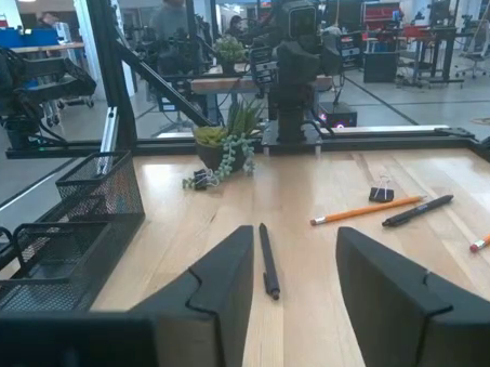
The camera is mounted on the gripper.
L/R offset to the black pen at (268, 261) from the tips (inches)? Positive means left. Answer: +0.2
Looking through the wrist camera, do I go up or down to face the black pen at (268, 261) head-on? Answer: down
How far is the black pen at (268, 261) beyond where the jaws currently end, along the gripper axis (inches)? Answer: 9.5
